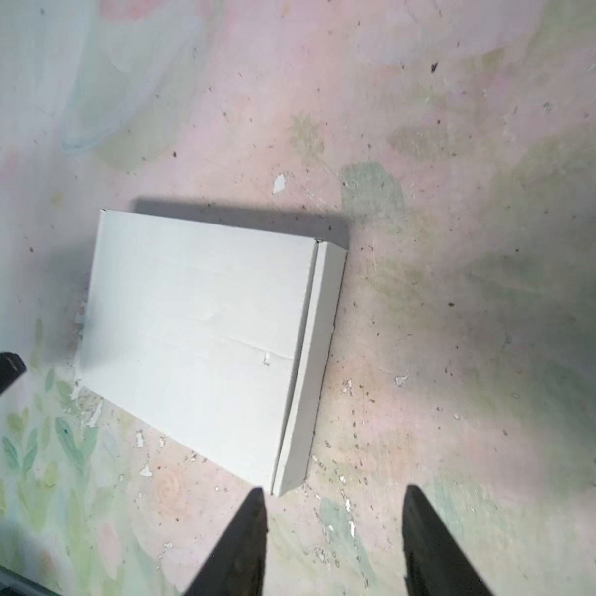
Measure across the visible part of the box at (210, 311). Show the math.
Real size ≈ 12.8 cm
Edges: (187, 446), (225, 226)
Apparent size = √((225 − 187)² + (446 − 226)²) = 223 px
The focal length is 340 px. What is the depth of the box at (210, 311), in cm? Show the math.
Depth = focal length × real size / apparent size = 340 × 12.8 / 223 = 19.5 cm
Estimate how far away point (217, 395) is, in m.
0.198
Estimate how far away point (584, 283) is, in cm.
14.4
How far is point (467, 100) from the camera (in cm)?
16.7
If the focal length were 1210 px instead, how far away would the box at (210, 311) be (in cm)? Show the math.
Depth = focal length × real size / apparent size = 1210 × 12.8 / 223 = 69.5 cm
